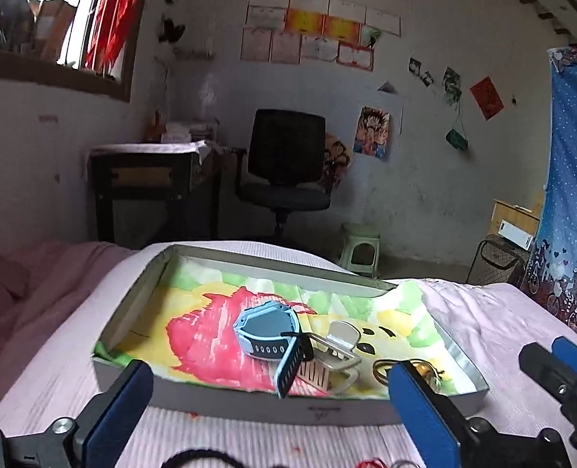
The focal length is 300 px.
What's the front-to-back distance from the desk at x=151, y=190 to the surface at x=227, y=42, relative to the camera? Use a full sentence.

How much farther the surface at x=227, y=42 is than the desk at x=151, y=190 from the camera: 0.86 meters.

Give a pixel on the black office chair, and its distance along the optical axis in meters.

x=286, y=166, 1.83 meters

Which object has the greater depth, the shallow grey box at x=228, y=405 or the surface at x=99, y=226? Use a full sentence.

Depth comparison of the shallow grey box at x=228, y=405 and the surface at x=99, y=226: the farther is the surface at x=99, y=226.

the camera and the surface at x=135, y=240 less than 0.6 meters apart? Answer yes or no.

no

